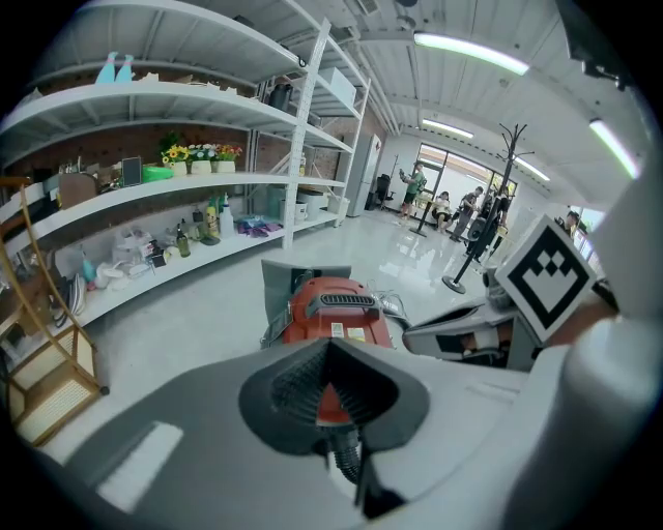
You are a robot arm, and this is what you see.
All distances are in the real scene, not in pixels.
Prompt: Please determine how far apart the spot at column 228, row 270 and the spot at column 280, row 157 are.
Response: around 4.5 ft

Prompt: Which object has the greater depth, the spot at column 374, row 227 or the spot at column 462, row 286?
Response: the spot at column 374, row 227

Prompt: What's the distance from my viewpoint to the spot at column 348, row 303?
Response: around 0.9 ft

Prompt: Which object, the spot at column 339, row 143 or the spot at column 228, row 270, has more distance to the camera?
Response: the spot at column 339, row 143

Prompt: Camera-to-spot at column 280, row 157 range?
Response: around 4.9 ft

